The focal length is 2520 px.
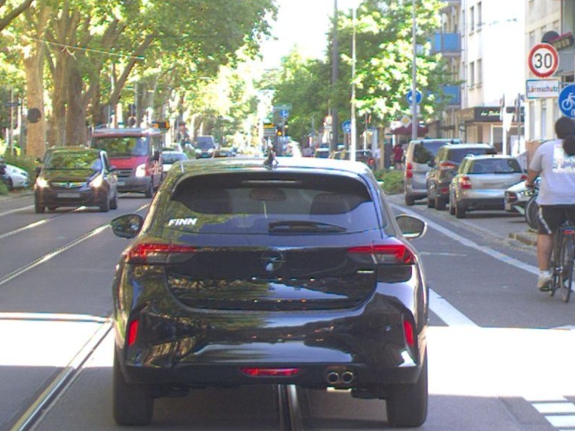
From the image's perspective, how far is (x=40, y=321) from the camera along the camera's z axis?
21.4 metres

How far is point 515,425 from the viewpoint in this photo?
14.0 metres

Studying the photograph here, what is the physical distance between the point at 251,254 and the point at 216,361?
56 cm

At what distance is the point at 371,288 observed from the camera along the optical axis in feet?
41.7

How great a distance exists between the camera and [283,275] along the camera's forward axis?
1274 cm

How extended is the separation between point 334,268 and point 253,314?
0.50 metres

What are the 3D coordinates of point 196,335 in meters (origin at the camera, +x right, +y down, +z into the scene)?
(-0.46, 0.60, 12.79)

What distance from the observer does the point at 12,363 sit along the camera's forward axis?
17.5m

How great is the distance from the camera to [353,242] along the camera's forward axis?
42.2 ft

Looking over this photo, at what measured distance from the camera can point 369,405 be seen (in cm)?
1306

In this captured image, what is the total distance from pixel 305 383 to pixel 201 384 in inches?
20.7

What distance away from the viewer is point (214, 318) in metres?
12.6

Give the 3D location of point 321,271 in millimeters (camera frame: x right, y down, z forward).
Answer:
(169, 280, 12702)

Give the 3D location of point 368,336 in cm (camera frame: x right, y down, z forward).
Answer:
(41, 61, 1285)

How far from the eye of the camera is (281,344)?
1260cm
